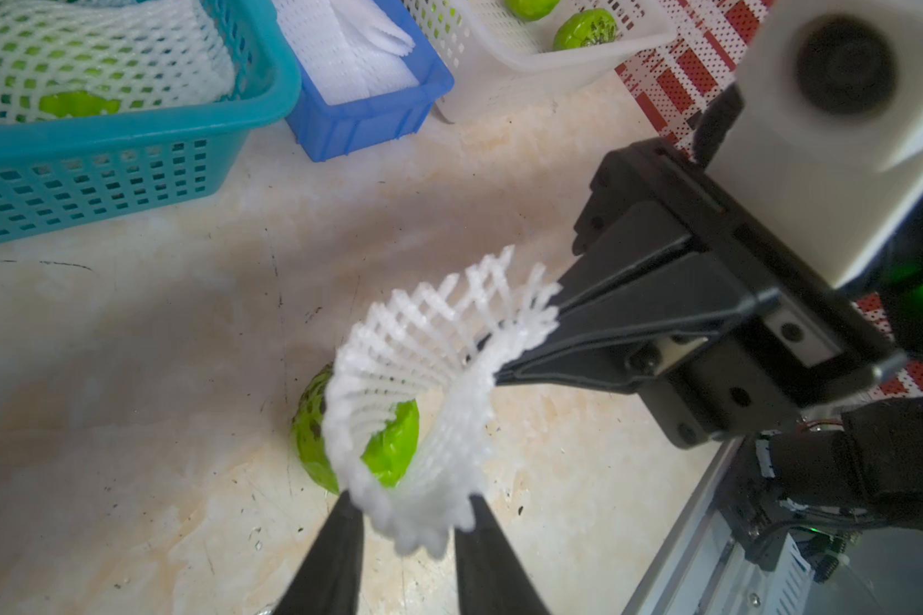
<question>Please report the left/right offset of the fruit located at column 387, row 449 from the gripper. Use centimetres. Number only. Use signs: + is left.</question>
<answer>+1.0</answer>
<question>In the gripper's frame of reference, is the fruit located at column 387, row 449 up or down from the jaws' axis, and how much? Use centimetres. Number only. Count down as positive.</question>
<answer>+5.9</answer>
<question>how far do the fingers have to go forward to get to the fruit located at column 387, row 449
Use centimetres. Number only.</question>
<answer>7.1</answer>
